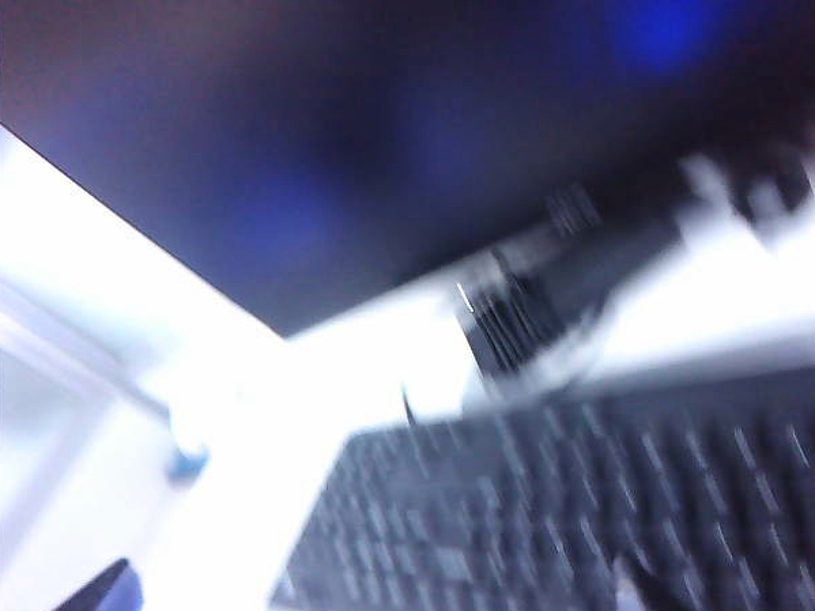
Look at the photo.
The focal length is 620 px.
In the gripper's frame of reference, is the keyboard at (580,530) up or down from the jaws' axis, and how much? 14.0 cm down.
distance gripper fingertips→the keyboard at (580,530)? 20.1 cm.
